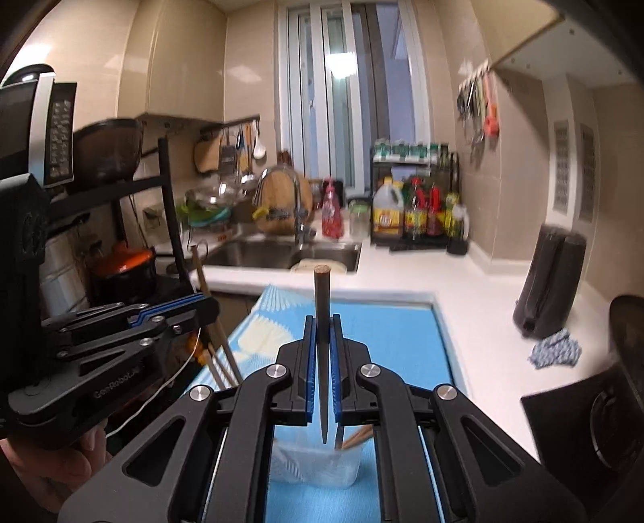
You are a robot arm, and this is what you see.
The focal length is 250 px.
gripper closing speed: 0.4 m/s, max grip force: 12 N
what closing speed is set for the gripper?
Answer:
the gripper's closing speed is set to 0.4 m/s.
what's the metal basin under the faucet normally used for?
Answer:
washing dishes
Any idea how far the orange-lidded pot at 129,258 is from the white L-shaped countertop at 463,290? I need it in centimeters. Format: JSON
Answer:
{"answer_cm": 101.3}
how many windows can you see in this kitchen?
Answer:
just one
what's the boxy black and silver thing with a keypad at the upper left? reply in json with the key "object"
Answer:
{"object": "microwave"}
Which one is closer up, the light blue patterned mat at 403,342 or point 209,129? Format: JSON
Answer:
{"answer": "light blue patterned mat at 403,342"}
